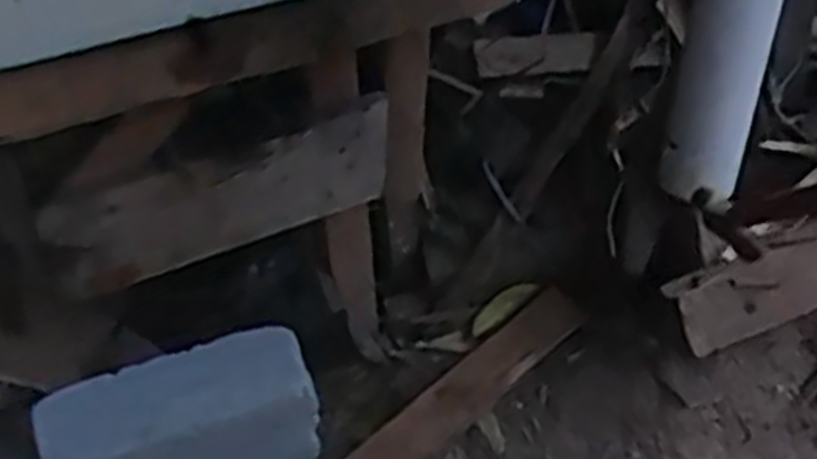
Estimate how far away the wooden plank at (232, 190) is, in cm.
101.4
